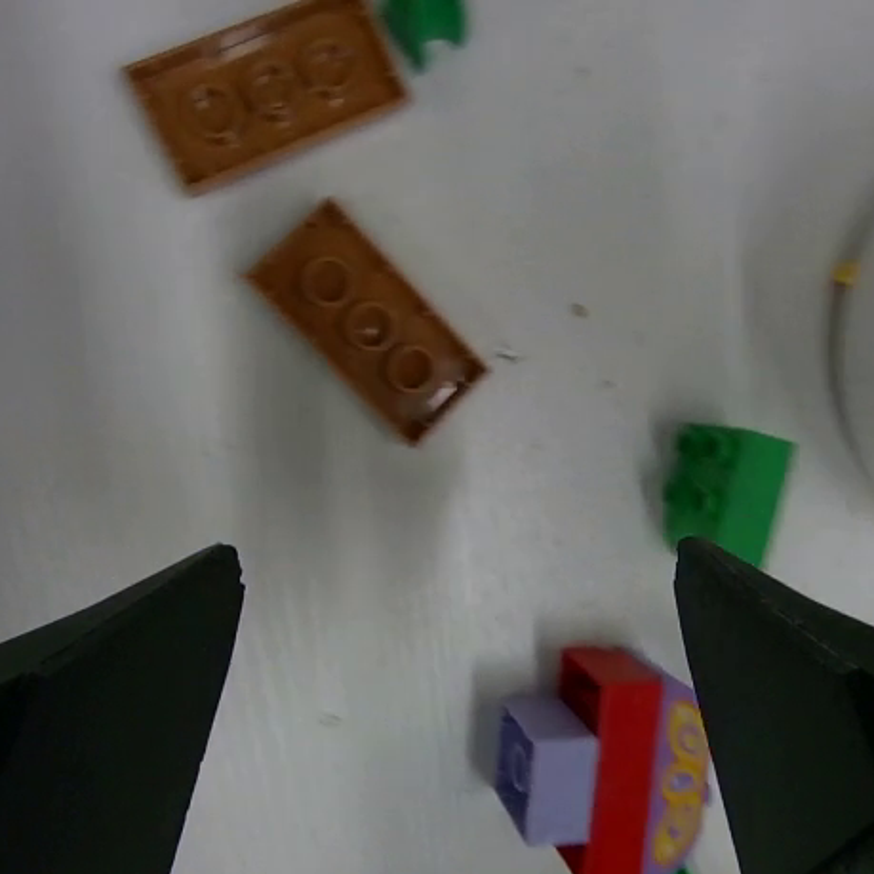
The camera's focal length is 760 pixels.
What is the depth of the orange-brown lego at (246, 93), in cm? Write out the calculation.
True span: about 6.2 cm
Edges: (158, 132), (380, 36)
Apparent span = sqrt((380 - 158)^2 + (132 - 36)^2) = 242 px
Depth = focal length * true span / apparent span = 760 * 6.2 / 242 = 19.5 cm
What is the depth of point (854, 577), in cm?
27.2
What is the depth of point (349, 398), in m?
0.213
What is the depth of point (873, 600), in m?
0.276
